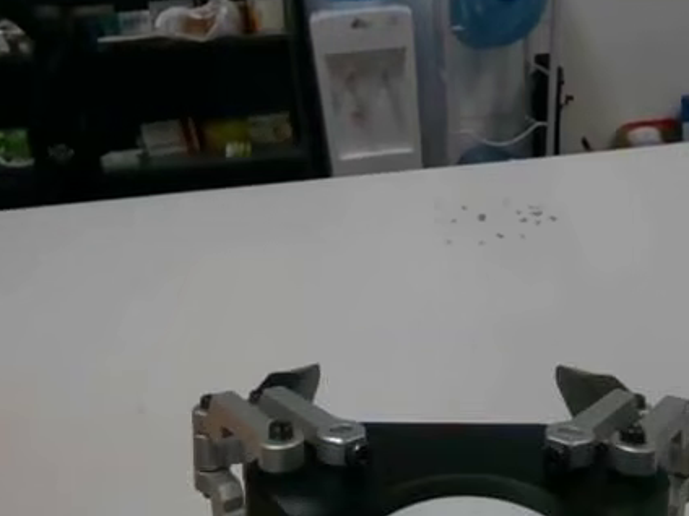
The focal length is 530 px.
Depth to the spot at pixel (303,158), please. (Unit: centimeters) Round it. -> roughly 179 cm
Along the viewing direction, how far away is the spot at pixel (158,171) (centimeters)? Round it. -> roughly 186 cm
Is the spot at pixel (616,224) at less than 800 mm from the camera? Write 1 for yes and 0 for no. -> 1
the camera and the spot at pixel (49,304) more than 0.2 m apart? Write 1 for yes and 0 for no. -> 1
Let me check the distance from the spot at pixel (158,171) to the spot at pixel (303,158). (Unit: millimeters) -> roughly 489 mm
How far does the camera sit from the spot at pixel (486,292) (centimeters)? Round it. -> roughly 41 cm
